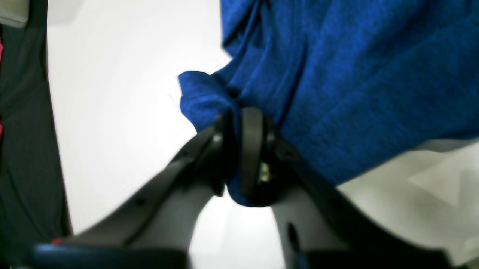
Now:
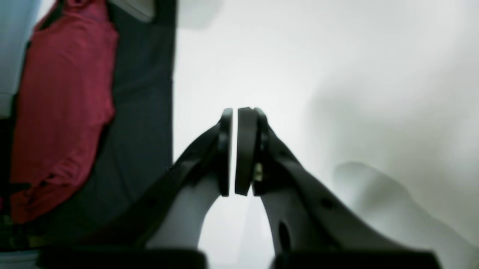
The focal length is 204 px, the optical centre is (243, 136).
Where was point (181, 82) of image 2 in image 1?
[58, 84]
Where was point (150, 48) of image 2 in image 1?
[23, 52]
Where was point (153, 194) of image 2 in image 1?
on the gripper
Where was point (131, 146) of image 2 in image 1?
[23, 162]
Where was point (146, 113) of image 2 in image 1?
[31, 124]
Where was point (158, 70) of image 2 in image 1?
[35, 75]
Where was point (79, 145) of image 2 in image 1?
out of view
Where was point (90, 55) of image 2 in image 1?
out of view
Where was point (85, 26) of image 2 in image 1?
out of view
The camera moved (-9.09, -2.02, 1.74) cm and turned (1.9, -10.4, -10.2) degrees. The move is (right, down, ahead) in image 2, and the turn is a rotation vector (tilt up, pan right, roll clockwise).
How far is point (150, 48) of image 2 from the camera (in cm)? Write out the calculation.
Match in image 1: (23, 52)
Lens distortion: too large to triangulate
Estimated depth ≈ 34.3 cm
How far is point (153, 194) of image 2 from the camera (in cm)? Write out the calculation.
Match in image 1: it moves with the camera, so can't triangulate
Estimated depth ≈ 6.4 cm
